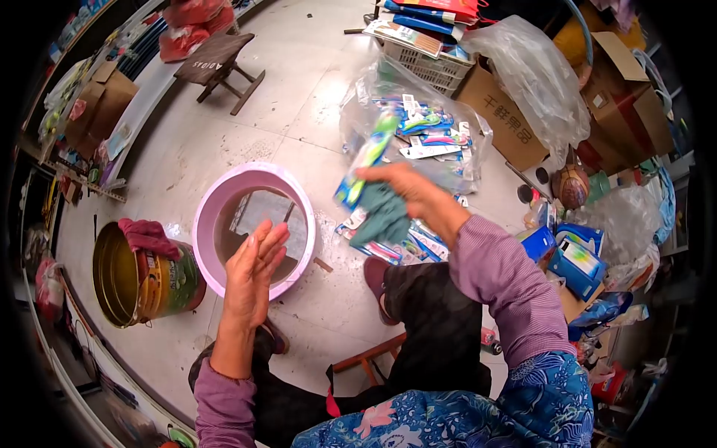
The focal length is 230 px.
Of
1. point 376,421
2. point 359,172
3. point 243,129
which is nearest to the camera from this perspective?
point 376,421

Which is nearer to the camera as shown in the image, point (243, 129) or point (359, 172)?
point (359, 172)

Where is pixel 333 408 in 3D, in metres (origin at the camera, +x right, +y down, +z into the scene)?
(-0.037, 0.322, 0.285)

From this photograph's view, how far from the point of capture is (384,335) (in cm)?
68.7

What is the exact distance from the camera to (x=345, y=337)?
26.59 inches

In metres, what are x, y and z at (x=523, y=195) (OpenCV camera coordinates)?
(0.777, -0.101, 0.852)

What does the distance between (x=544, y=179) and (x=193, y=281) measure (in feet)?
5.171

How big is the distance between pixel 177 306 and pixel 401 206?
2.258 feet

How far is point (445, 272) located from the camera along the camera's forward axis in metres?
0.312

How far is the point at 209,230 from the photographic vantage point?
0.602 metres

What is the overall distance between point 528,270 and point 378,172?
0.251 m

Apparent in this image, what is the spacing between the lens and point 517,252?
0.244 meters

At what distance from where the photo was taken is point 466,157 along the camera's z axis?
77.1 centimetres

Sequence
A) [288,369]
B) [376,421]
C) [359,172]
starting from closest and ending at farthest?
[376,421] → [359,172] → [288,369]

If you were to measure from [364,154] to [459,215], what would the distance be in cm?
17.4

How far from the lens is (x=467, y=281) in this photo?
0.278 metres

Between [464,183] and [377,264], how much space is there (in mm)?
432

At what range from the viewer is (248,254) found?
9.82 inches

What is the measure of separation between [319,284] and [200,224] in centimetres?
42.2

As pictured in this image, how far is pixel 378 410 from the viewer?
236 mm

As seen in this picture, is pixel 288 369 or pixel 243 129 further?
pixel 243 129

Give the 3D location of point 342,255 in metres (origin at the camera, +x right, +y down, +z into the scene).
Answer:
(-0.041, 0.125, 0.748)
